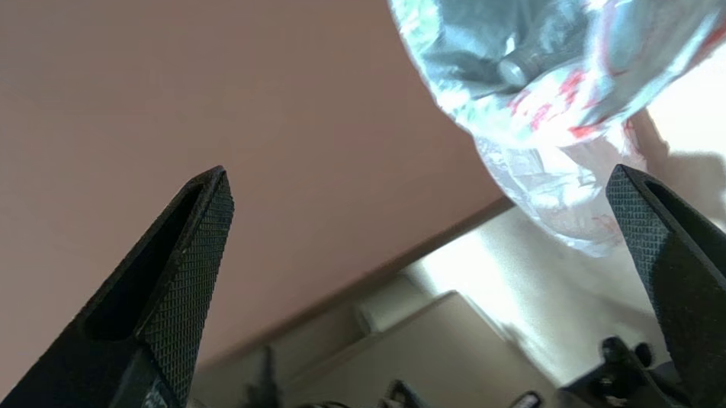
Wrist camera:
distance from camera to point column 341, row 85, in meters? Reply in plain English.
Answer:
From the viewpoint of this photo, point column 341, row 85 is 0.833 m away.
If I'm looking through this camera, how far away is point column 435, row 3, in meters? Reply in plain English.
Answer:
Point column 435, row 3 lies at roughly 0.359 m from the camera.
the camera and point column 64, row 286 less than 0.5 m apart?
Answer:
nope
